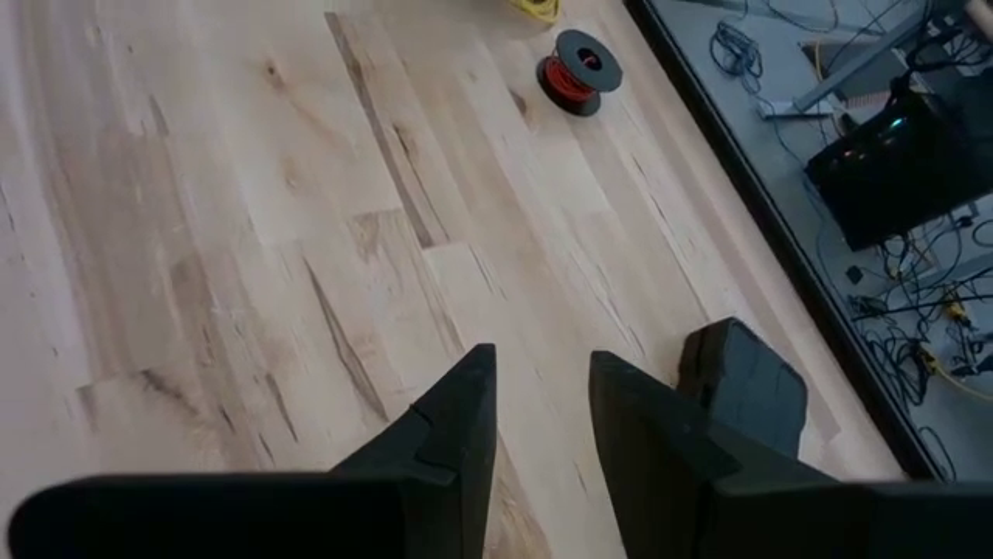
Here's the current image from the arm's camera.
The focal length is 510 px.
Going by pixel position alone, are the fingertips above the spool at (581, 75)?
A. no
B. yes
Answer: A.
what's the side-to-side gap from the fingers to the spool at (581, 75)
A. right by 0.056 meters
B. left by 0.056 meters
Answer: A.
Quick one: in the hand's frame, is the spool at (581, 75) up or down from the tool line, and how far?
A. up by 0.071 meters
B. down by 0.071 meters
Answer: A.
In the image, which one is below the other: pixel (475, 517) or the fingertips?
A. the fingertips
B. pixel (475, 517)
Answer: B.
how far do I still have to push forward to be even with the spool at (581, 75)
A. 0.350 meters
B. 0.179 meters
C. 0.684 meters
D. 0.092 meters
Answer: A.
